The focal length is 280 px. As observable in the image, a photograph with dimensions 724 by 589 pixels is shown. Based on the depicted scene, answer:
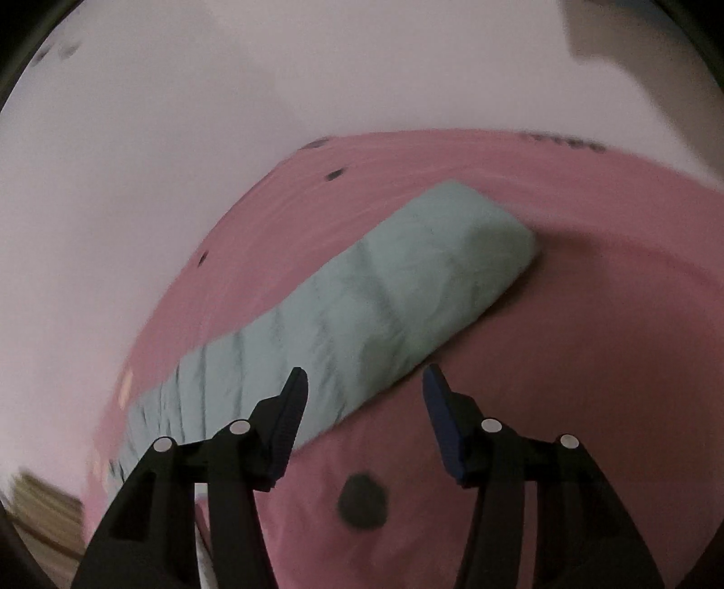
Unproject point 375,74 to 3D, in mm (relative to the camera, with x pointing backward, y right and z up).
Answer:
(-360, 16, 395)

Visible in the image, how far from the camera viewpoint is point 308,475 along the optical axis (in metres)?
0.154

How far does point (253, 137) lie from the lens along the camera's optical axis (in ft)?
1.985

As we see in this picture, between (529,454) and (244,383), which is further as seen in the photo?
(244,383)

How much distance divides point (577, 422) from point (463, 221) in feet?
0.507

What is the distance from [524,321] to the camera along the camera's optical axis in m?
0.145

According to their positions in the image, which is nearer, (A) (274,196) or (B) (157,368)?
(B) (157,368)

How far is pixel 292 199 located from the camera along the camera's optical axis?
0.434m

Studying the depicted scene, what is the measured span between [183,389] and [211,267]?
26.3 centimetres

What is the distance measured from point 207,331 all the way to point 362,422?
0.896 feet

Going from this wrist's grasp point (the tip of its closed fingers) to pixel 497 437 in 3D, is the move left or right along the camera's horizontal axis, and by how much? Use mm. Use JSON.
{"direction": "right", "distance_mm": 36}

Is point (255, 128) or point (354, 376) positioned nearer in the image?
point (354, 376)

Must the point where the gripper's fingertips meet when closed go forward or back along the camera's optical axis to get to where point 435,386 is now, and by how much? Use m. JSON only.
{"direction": "back", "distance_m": 0.029}

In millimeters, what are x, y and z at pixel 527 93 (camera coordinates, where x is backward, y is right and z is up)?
(-225, 197, 258)

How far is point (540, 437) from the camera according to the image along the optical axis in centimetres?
10.7

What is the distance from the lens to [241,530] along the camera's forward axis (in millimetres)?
38

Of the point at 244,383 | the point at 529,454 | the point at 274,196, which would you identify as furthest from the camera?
the point at 274,196

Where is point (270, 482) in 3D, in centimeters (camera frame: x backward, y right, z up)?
(-6.2, -2.6, -4.9)

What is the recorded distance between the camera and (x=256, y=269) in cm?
34.9

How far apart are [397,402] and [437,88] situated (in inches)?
16.58

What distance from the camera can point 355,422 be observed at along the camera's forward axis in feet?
0.532

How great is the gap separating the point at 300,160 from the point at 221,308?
16.96 inches

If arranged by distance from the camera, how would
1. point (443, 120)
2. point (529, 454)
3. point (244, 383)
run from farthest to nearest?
point (443, 120), point (244, 383), point (529, 454)

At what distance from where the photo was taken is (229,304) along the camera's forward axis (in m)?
0.335

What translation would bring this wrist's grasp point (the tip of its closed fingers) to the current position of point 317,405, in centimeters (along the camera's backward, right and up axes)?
(-4.7, -3.3, -3.0)

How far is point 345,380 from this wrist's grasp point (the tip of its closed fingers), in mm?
49

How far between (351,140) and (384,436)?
21.23 inches
